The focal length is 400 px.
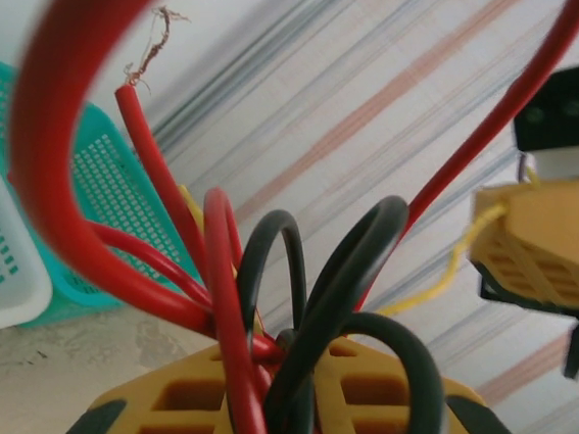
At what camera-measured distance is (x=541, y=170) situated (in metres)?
0.222

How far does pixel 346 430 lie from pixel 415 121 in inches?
29.62

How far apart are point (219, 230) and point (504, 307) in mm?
753

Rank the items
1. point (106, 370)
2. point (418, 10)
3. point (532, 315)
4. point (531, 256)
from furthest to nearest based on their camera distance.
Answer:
point (418, 10) > point (532, 315) > point (106, 370) > point (531, 256)

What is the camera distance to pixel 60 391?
0.397m

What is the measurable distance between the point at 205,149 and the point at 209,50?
8.20 inches

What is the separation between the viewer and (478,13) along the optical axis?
720 millimetres

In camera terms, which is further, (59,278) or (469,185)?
(469,185)

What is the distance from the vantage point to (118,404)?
0.206 ft

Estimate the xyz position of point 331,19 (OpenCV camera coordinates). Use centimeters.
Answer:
(8.4, -39.4, 78.3)

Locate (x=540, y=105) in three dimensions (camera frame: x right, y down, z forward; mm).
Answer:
(135, -60, 213)

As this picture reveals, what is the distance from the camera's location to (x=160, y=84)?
0.817 m

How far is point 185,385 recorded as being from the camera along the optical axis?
7.2 centimetres

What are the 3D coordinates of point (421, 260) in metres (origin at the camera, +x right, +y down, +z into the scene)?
(0.240, 0.080, 0.735)

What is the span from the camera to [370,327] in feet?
0.218

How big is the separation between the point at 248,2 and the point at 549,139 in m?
0.721

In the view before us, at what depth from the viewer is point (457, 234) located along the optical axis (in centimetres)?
72.2

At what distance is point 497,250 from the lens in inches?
6.51

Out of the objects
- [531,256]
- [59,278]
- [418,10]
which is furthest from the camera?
[418,10]

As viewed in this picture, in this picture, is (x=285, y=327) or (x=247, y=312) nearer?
(x=247, y=312)

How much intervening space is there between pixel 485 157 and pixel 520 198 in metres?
0.627

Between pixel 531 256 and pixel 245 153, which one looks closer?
pixel 531 256

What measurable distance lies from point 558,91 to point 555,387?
2.174 ft
